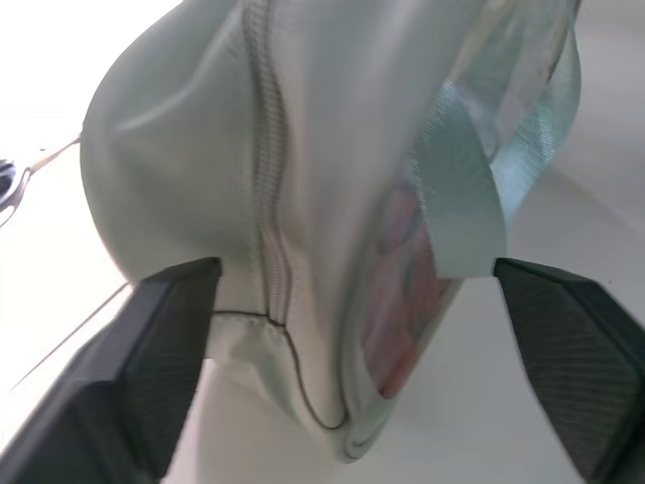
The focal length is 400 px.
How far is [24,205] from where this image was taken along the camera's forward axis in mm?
278

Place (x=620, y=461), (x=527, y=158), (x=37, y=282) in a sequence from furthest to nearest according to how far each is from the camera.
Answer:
(x=37, y=282) → (x=527, y=158) → (x=620, y=461)

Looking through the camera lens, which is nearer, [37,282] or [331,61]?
[331,61]

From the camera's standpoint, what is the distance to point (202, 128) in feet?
0.299

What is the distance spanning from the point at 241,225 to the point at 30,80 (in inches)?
16.23

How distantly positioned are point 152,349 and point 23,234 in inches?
10.33

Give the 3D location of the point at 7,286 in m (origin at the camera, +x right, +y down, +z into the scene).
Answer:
(-0.191, 0.026, 0.238)

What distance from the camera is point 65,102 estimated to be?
0.352 m

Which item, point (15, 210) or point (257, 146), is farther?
point (15, 210)

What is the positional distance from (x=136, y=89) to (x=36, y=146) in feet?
0.954

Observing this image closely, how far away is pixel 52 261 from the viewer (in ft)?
0.809

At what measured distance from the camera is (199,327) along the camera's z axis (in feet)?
0.280

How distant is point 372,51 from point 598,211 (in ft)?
0.746

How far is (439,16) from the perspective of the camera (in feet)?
0.246

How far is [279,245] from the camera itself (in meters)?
0.102

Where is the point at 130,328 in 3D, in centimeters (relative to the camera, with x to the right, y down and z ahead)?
(-3.1, 1.4, 6.5)

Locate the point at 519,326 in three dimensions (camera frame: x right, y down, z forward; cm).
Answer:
(4.5, 1.9, 9.1)

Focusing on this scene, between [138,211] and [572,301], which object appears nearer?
[572,301]

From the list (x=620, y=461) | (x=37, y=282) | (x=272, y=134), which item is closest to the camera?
(x=620, y=461)

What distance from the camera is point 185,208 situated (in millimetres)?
104

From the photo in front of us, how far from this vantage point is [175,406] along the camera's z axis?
0.237 feet

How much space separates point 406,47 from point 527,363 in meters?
0.072

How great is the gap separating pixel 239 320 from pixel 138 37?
81 millimetres
